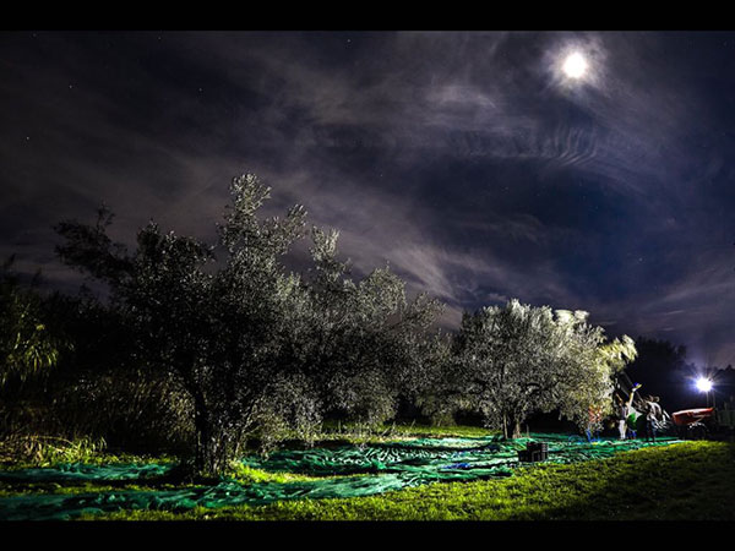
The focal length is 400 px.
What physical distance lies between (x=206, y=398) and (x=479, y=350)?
1633 centimetres

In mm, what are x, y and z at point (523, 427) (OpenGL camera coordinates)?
(12616, -12319, -32062)

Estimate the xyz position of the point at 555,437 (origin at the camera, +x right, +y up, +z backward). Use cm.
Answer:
(1222, -1055, -2580)

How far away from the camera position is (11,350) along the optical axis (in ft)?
34.7

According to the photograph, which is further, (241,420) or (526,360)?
(526,360)

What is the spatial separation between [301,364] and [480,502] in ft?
16.7

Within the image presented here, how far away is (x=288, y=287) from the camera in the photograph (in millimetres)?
11547

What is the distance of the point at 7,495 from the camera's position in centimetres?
773

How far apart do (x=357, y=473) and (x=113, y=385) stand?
8.58 metres

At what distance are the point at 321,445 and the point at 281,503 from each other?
12460 mm

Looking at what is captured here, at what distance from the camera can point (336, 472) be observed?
504 inches

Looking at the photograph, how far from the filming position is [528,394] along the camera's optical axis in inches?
883

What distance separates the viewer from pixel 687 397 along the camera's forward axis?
3447 cm

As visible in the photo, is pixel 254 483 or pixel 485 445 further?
pixel 485 445

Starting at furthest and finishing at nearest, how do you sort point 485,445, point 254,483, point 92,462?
1. point 485,445
2. point 92,462
3. point 254,483

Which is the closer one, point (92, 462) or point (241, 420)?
point (241, 420)

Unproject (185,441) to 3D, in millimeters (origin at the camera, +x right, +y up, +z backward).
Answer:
(-6731, -6142, -14688)

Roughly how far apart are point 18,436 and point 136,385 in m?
3.47

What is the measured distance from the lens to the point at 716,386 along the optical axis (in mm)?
24031

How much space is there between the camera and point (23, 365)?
1090 cm

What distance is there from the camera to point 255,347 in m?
9.48

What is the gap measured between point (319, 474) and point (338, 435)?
10.8 metres

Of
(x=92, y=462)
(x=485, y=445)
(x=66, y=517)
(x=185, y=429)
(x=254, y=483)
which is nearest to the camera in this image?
(x=66, y=517)
